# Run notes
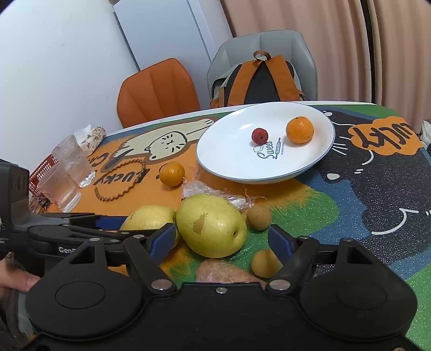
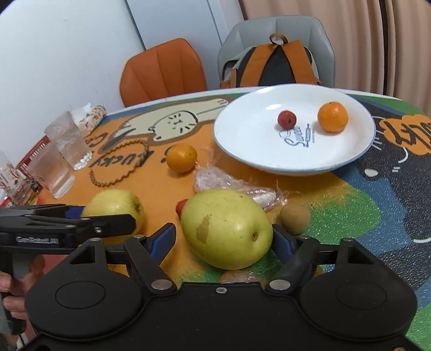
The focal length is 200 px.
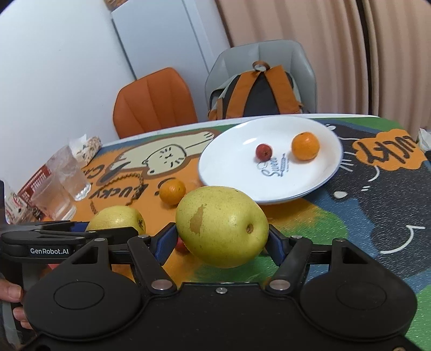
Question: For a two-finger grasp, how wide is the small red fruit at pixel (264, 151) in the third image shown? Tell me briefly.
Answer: Close to 2.7 centimetres.

